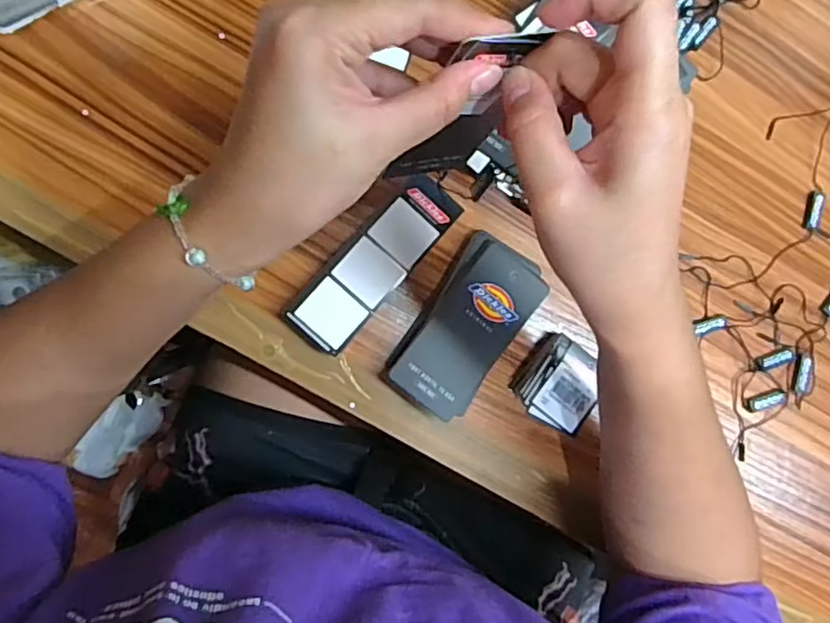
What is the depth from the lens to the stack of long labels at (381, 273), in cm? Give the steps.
Edge pixels: (440, 185), (304, 340)
Actual size across the line of sight ≈ 13.0 cm
Size in pixels = √((440 - 304)² + (340 - 185)²) = 206 px
Focal length ≈ 610 px
Depth = focal length × actual size / size in pixels = 610 × 13.0 / 206 = 38.5 cm
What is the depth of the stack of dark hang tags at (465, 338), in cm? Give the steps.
Edge pixels: (516, 251), (413, 404)
Actual size across the line of sight ≈ 11.9 cm
Size in pixels = √((516 - 413)² + (404 - 251)²) = 184 px
Depth = focal length × actual size / size in pixels = 610 × 11.9 / 184 = 39.5 cm
